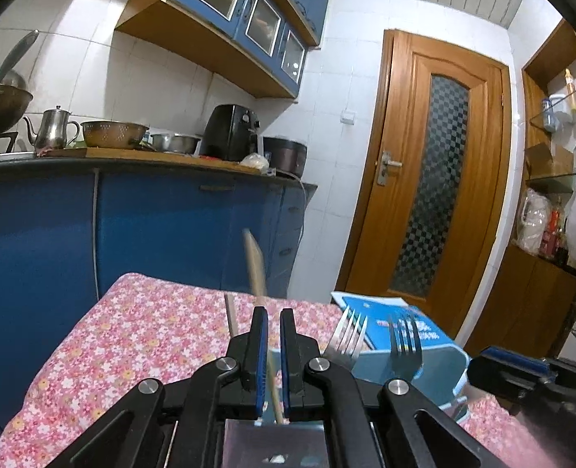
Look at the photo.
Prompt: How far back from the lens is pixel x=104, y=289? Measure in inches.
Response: ~16.6 inches.

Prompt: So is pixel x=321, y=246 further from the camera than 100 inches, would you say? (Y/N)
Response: N.

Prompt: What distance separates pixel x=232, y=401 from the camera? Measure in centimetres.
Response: ~6.2 centimetres.

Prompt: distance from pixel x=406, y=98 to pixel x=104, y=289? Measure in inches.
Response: ~59.9 inches.

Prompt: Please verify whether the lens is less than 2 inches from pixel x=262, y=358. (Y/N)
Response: N.

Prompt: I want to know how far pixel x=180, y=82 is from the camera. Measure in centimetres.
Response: ~96.6 centimetres.

